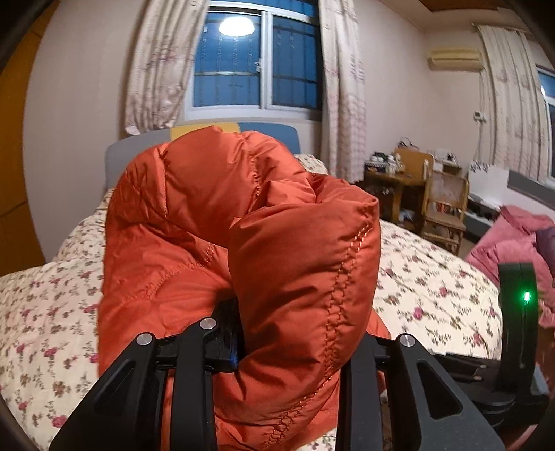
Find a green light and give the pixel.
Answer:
(527, 296)

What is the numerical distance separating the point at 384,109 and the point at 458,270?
2.045 metres

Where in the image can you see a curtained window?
(257, 62)

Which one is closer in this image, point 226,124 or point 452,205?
point 226,124

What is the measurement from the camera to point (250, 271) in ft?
0.266

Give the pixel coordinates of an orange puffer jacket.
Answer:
(243,226)

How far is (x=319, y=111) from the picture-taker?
5.139ft

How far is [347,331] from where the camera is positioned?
63mm

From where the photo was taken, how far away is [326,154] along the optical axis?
1.498 metres

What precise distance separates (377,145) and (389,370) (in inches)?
88.29

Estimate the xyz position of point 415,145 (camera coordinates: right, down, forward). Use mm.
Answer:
(1638, -1034, 2023)

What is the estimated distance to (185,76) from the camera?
0.926 metres

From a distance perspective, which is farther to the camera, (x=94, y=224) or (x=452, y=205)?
(x=452, y=205)

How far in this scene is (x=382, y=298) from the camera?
306mm

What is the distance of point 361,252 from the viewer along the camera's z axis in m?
0.070

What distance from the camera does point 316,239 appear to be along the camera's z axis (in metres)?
0.071

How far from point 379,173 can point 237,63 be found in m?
1.470

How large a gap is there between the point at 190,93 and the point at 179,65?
0.308 m

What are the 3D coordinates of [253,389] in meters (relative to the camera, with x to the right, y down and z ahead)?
(-0.009, 0.059, 0.064)

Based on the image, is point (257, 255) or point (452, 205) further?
point (452, 205)
